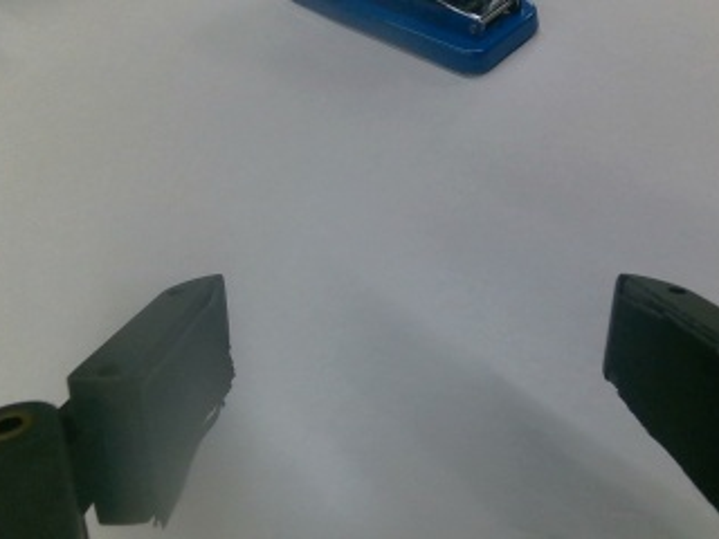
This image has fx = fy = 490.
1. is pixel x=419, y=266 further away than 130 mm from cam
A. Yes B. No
A.
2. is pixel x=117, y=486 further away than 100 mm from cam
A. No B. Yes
A.
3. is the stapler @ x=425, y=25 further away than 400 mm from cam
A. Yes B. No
B.
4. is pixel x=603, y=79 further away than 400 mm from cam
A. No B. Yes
A.
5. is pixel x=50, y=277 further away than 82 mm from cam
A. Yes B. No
A.
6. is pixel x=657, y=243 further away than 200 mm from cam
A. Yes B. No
B.
